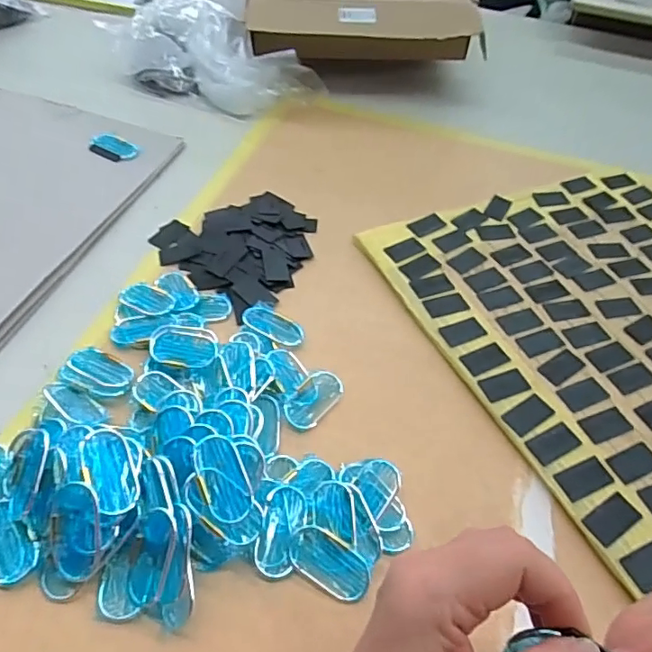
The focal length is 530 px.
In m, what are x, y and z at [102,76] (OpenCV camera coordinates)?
(-0.327, -0.365, 0.781)

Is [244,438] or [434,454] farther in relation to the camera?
[434,454]

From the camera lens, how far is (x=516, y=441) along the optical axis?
42.9cm

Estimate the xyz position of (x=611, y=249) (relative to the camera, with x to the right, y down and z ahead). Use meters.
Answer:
(0.321, -0.086, 0.600)

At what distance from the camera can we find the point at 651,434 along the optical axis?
442mm

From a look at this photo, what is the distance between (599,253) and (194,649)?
1.798ft

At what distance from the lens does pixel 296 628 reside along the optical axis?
0.338 metres

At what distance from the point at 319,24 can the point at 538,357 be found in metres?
0.573

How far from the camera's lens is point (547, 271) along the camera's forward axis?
1.864ft

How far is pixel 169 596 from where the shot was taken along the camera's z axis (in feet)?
1.058

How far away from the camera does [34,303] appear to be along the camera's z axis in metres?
0.491

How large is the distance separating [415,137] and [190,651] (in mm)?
648

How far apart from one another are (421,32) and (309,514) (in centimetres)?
67.1

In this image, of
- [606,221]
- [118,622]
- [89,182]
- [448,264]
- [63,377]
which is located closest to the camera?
[118,622]

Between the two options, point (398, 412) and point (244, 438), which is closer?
point (244, 438)

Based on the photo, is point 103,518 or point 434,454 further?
point 434,454

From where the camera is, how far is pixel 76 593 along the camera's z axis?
1.090 ft

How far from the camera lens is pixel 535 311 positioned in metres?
0.524

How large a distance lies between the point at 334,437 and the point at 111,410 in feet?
0.584

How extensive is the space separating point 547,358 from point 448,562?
315 mm

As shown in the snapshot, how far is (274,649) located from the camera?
0.328 meters

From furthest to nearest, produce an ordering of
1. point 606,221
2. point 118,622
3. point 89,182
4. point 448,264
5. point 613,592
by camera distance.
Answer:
point 89,182 → point 606,221 → point 448,264 → point 613,592 → point 118,622

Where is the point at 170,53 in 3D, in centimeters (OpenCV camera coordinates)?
(-22.8, -39.9, 78.3)
